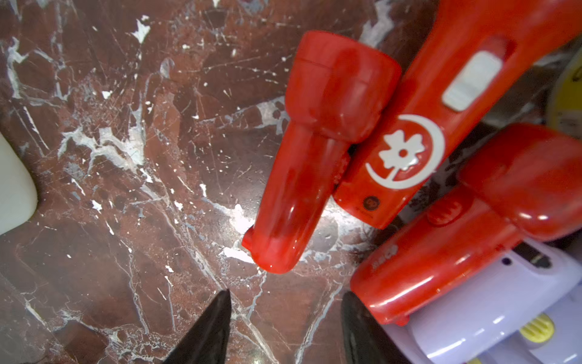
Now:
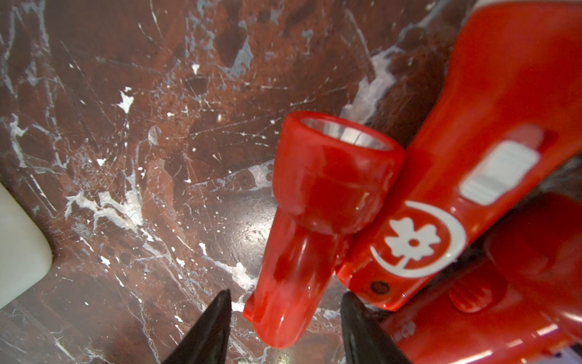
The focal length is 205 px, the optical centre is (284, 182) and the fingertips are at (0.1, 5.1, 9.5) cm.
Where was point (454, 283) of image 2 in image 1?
[432, 206]
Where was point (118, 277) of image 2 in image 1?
[109, 224]
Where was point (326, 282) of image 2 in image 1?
[326, 198]
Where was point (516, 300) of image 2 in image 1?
[480, 210]
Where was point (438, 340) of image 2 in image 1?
[415, 254]
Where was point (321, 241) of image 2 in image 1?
[328, 146]
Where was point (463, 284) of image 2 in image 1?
[439, 204]
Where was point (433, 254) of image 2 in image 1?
[417, 163]
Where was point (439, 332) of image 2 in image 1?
[417, 247]
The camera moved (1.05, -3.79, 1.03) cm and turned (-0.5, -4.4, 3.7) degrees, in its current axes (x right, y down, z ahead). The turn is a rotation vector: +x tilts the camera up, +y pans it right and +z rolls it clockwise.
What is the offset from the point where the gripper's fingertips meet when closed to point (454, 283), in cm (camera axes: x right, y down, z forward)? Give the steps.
Same point in image 1: (432, 206)
Lens distortion: small
Without the rotation = (432, 206) rotated by (0.5, 4.4, -3.7) degrees = (459, 195)
Disparity in y = 195 − 283 = -88 px
Pixels from centre = 195 − 182 = 13 px
Depth = (focal length × move down − pixels from centre × move ahead) ÷ disparity = (205 × (-3.79) − 13 × 1.03) ÷ (-88) = (-776.95 − 13.39) ÷ (-88) = -790.34 ÷ (-88) = 9.0 cm
Right of the camera ≈ 7.5 cm
Down from the camera ≈ 4.1 cm
Offset = (right, down, depth) − fingertips = (7.5, 4.1, 9.0) − (0.1, 5.1, 9.5) = (7.4, -1.0, -0.5) cm
If I closed now, would that point be between the fingertips? no
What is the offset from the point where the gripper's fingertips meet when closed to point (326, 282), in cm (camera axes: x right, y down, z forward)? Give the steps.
Same point in image 1: (326, 198)
Lens distortion: small
Without the rotation = (326, 198) rotated by (0.5, 4.4, -3.7) degrees = (344, 193)
Disparity in y = 193 − 282 = -89 px
Pixels from centre = 193 − 182 = 11 px
Depth = (focal length × move down − pixels from centre × move ahead) ÷ disparity = (205 × (-3.79) − 11 × 1.03) ÷ (-89) = (-776.95 − 11.33) ÷ (-89) = -788.28 ÷ (-89) = 8.9 cm
Right of the camera ≈ 1.8 cm
Down from the camera ≈ 4.0 cm
Offset = (right, down, depth) − fingertips = (1.8, 4.0, 8.9) − (0.1, 5.1, 9.5) = (1.7, -1.1, -0.6) cm
If I closed now, would that point be between the fingertips? maybe
